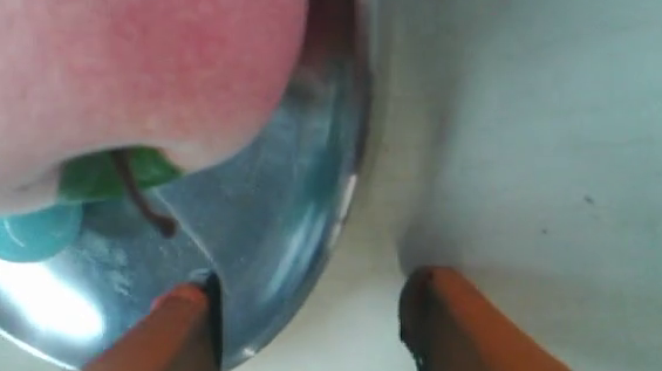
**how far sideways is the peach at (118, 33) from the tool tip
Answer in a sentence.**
Measured sideways from the fingers, the position of the peach at (118, 33) is 2.7 cm left.

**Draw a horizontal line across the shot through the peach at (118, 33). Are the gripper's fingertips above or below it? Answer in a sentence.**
In the shot, the gripper's fingertips are below the peach at (118, 33).

